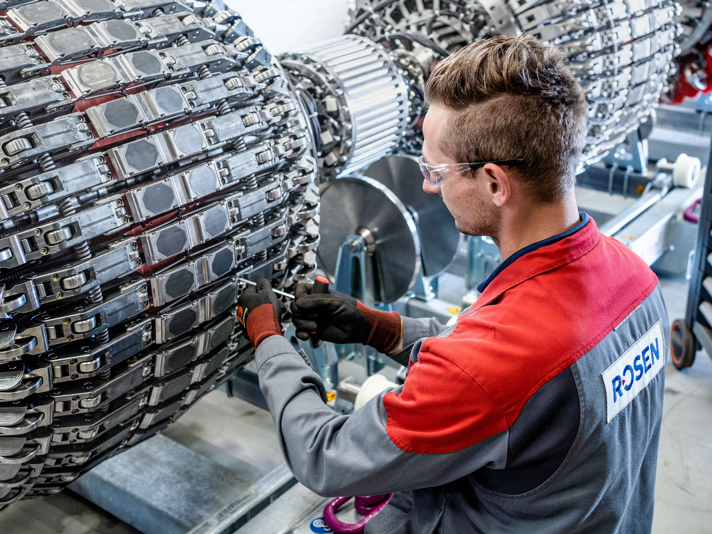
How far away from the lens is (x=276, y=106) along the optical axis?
1.58 meters

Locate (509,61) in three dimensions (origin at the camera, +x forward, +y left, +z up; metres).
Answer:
(1.15, -0.25, 0.34)

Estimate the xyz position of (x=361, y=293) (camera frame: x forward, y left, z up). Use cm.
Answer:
(235, -2, -9)

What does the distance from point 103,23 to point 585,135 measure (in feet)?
3.00

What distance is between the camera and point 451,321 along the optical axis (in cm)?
163

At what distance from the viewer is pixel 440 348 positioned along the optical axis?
112 cm

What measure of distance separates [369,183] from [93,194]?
3.70 ft

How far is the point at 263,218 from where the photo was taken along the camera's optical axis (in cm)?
158

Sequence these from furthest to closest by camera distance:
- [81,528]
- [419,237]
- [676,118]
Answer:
1. [676,118]
2. [419,237]
3. [81,528]

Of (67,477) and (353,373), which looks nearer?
(67,477)

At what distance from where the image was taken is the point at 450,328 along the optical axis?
54.3 inches

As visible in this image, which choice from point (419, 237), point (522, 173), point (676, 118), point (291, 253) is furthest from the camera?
point (676, 118)

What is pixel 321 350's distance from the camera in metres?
2.13

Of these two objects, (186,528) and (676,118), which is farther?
(676,118)

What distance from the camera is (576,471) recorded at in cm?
114

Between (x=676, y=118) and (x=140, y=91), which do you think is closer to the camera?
(x=140, y=91)

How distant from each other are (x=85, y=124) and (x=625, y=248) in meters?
1.02

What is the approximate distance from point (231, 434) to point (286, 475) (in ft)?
2.14

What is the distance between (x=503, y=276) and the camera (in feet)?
3.97

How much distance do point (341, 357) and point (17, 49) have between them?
5.43 feet

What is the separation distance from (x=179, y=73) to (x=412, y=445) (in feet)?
2.75

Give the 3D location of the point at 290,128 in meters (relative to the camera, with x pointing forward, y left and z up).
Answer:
(1.61, 0.15, 0.32)

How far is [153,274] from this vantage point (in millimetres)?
1365
